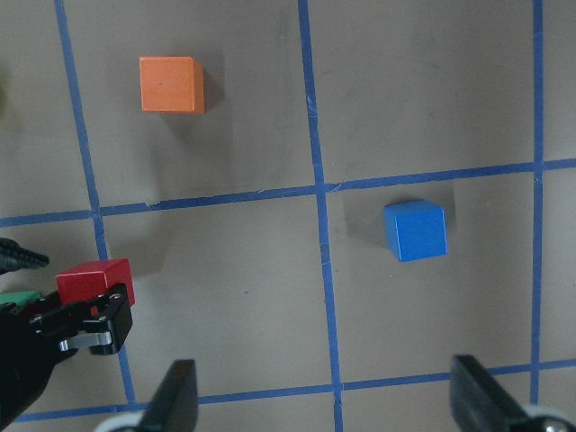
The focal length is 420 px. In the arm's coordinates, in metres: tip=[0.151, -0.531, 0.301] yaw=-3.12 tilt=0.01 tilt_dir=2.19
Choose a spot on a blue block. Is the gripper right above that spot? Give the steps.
Blue block: at (415, 224)
Spot straight below the gripper: (299, 234)
Gap right in the picture ≈ 0.112 m
Gap up in the picture ≈ 0.016 m
Picture right, in the arm's axes = (cos(yaw), sin(yaw)) = (cos(-3.12), sin(-3.12)) = (-1.000, -0.022)
Picture up, in the arm's axes = (-sin(yaw), cos(yaw)) = (0.022, -1.000)
Move = gap right × picture right + gap up × picture up = 0.112 × (-1.000, -0.022) + 0.016 × (0.022, -1.000) = (-0.112, -0.018) m
Target = tip + move = (0.151, -0.531) + (-0.112, -0.018) = (0.039, -0.549) m
Distance to move = √((-0.112)² + (-0.018)²) = 0.113 m
Lined up (within 0.02 m)? 0.113 ≥ 0.02, so no
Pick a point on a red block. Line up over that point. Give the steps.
Red block: at (91, 279)
Spot straight below the gripper: (299, 234)
Gap right in the picture ≈ -0.183 m
Gap up in the picture ≈ -0.017 m
Picture right, in the arm's axes = (cos(yaw), sin(yaw)) = (cos(-3.12), sin(-3.12)) = (-1.000, -0.022)
Picture up, in the arm's axes = (-sin(yaw), cos(yaw)) = (0.022, -1.000)
Move = gap right × picture right + gap up × picture up = -0.183 × (-1.000, -0.022) + (-0.017) × (0.022, -1.000) = (0.183, 0.021) m
Target = tip + move = (0.151, -0.531) + (0.183, 0.021) = (0.334, -0.510) m
Distance to move = √(0.183² + 0.021²) = 0.184 m
Already lined up (within 0.02 m)? 0.184 ≥ 0.02, so no
